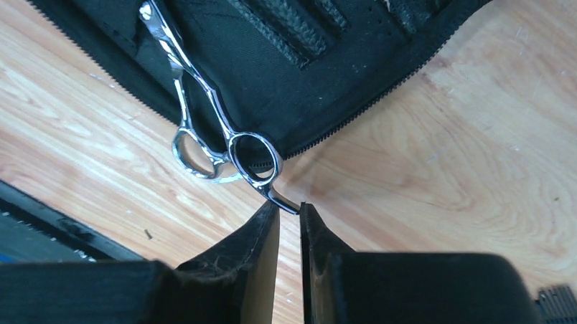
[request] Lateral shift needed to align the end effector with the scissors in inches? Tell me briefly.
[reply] Estimate: 1.9 inches to the left.
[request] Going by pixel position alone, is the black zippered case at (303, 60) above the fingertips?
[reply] Yes.
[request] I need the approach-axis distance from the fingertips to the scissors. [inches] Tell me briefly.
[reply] About 1.3 inches, forward only.
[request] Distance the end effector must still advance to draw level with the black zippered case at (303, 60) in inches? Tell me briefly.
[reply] The black zippered case: 0.7 inches.
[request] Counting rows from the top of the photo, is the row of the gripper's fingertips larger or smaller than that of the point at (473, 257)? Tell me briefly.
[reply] The row number is smaller for the gripper's fingertips.
